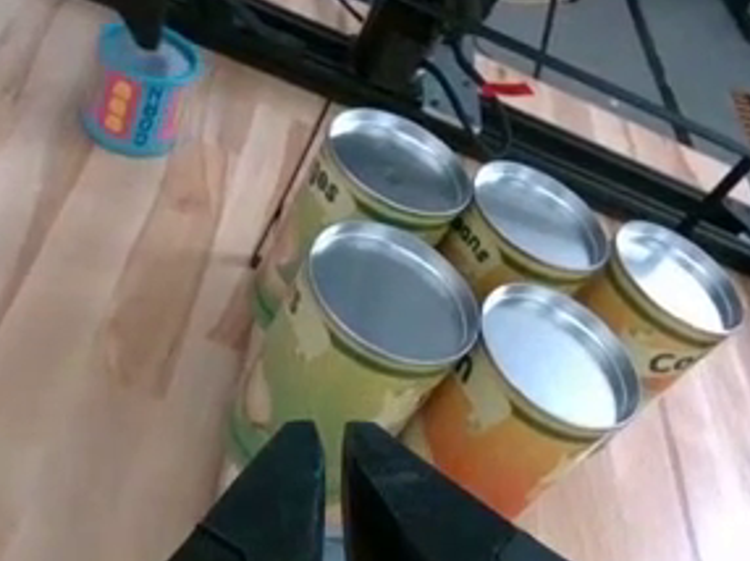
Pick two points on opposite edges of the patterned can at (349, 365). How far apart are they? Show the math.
Actual size: about 6.0 cm
Edge pixels: (275, 318), (416, 408)
Size in pixels = sqrt((416 - 275)^2 + (408 - 318)^2) = 167 px
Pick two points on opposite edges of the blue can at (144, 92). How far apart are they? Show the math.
Actual size: about 4.9 cm
Edge pixels: (99, 81), (181, 101)
Size in pixels = sqrt((181 - 99)^2 + (101 - 81)^2) = 84 px
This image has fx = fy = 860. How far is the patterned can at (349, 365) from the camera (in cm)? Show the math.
Depth = focal length * actual size / size in pixels = 860 * 6.0 / 167 = 30.9 cm
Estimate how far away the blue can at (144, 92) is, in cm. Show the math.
Depth = focal length * actual size / size in pixels = 860 * 4.9 / 84 = 50.2 cm
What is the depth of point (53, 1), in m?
0.613
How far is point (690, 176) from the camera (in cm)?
78.0
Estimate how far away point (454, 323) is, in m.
0.306
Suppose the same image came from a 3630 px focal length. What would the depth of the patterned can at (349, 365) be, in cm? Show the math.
Depth = focal length * actual size / size in pixels = 3630 * 6.0 / 167 = 130.4 cm
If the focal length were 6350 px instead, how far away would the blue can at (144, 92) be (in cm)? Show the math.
Depth = focal length * actual size / size in pixels = 6350 * 4.9 / 84 = 370.4 cm
